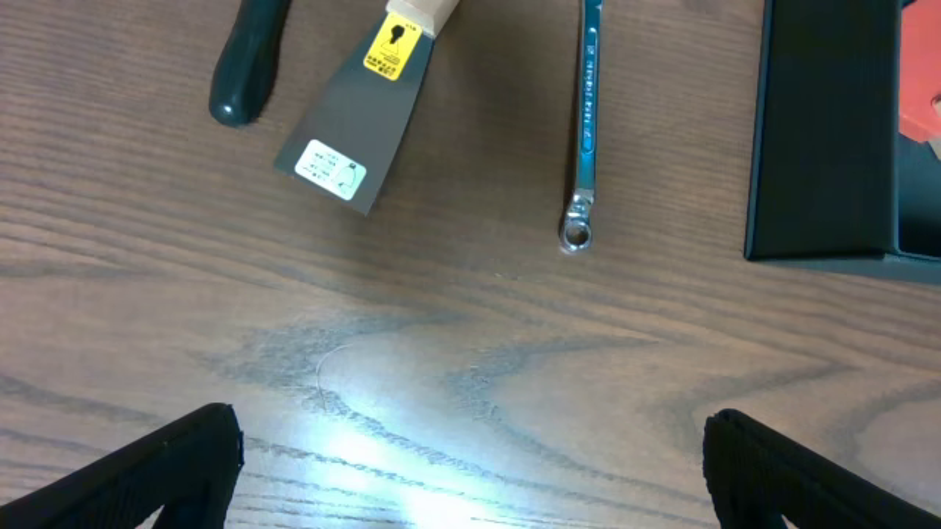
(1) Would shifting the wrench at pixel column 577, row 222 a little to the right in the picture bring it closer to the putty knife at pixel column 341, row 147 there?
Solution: no
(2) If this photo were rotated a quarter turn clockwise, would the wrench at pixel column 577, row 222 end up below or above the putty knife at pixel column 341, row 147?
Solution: below
